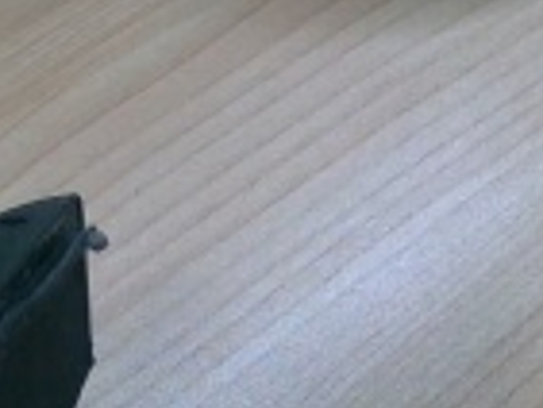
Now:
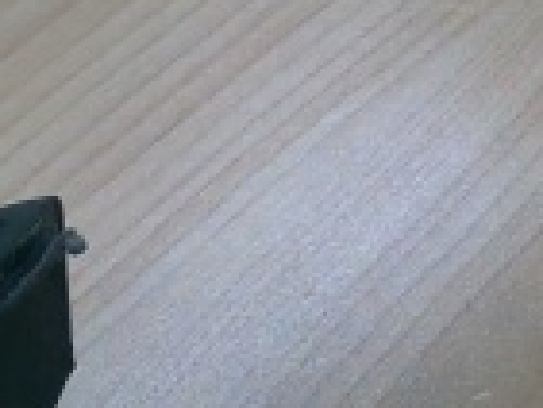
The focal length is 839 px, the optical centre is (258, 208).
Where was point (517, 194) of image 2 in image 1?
out of view
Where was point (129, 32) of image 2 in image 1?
[245, 92]
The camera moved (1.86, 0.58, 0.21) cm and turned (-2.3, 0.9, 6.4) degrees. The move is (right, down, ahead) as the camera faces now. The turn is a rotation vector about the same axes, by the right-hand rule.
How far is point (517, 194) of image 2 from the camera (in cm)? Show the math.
Match in image 1: out of view, so can't triangulate
Depth by eye ~ 14.6 cm
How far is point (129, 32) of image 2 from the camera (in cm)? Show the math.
Match in image 1: (245, 92)
Lens distortion: small
Without the rotation = (245, 92) rotated by (2.3, -0.9, -6.4) degrees = (217, 60)
Parallax in x = 217 - 129 = 88 px
Pixels from centre = 217 - 258 = -41 px
Depth = (focal length * move right - pixels from centre * move ahead) / parallax = (839 * 1.86 - (-41) * 0.21) / 88 = (1560.54 - (-8.61)) / 88 = 1569.15 / 88 = 17.8 cm
